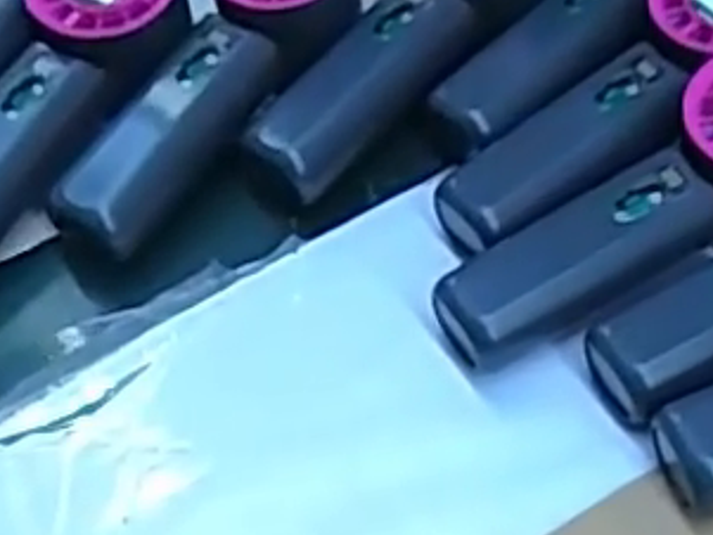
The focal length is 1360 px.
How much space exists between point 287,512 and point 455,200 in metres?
0.126

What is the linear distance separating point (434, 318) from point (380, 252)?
0.039m

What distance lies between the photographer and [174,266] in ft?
1.631

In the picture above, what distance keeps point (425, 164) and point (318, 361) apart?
0.093 metres

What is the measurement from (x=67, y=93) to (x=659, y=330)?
236 mm

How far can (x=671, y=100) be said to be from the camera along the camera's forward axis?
48.7 centimetres

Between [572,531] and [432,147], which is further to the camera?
[432,147]

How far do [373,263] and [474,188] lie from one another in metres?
0.048

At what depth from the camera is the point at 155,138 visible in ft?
1.665

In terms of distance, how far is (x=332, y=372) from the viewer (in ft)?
1.529

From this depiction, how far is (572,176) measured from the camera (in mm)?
478

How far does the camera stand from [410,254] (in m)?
0.497

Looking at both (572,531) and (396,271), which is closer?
(572,531)

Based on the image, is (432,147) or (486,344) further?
(432,147)

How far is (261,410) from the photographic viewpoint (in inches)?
18.10

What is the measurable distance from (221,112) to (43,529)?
0.168 m

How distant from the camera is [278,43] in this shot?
51.8cm

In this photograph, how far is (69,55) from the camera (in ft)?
1.690

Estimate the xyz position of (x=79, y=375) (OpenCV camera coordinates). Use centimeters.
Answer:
(-9.6, 3.8, 47.4)

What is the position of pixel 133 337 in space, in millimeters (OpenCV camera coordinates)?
(-79, 25, 484)

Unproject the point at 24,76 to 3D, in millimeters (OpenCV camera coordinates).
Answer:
(-121, -70, 512)
